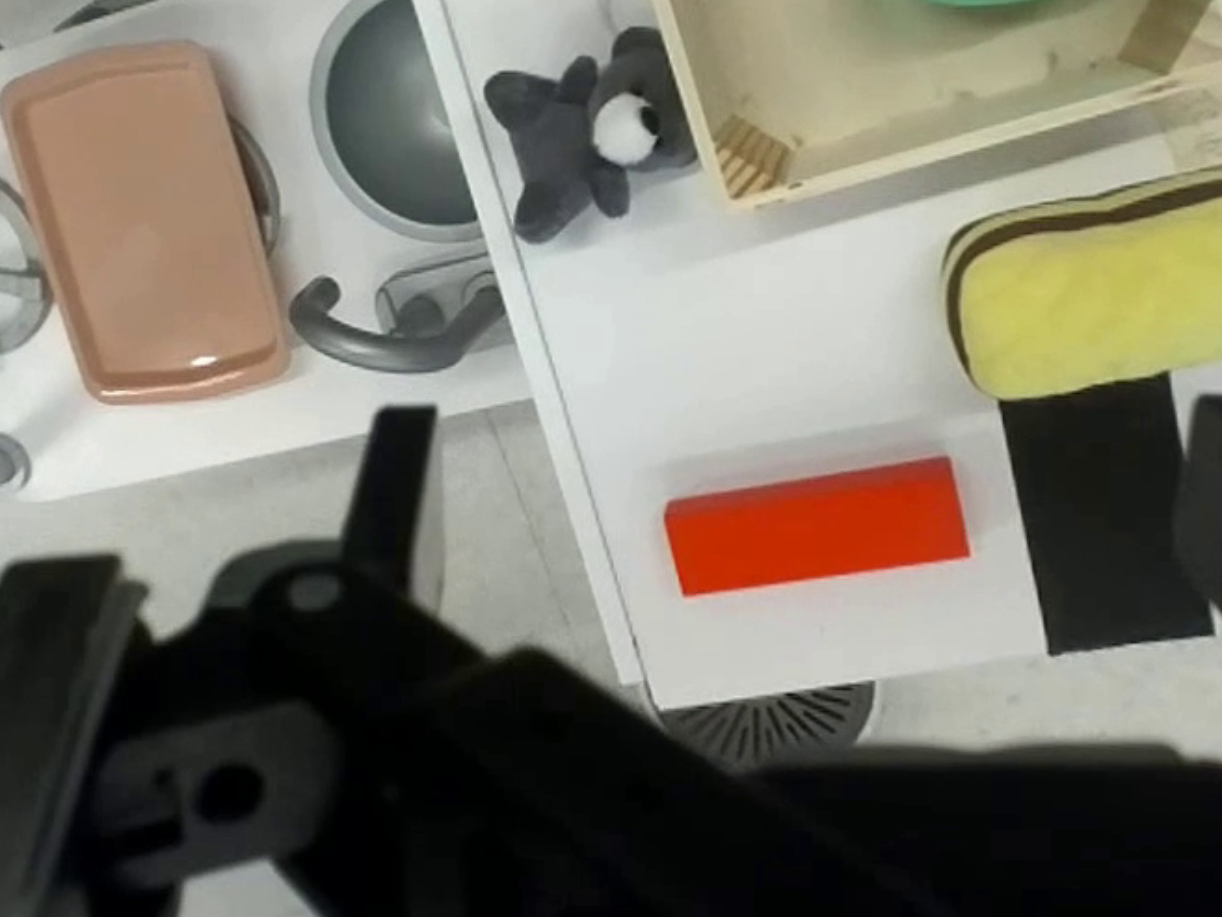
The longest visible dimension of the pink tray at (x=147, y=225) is 23.1 centimeters.
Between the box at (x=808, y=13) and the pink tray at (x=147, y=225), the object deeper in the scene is the pink tray.
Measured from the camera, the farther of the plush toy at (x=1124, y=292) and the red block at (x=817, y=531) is the red block.
